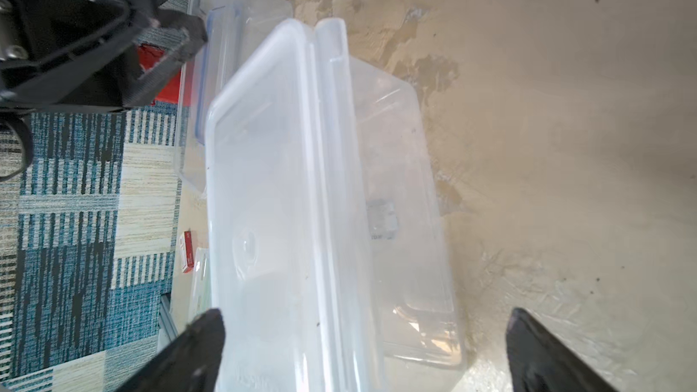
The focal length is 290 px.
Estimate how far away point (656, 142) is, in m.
0.15
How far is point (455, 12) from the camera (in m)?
0.24
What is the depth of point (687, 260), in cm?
13.8
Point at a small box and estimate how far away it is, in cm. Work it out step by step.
Location: (186, 244)
Edges: (184, 231), (189, 271)
Size in the image = sqrt((189 - 184)^2 + (271 - 231)^2) = 40 px
Actual size ≈ 7.9 cm
Depth = focal length * actual size / size in the image = 290 * 7.9 / 40 = 57.3 cm
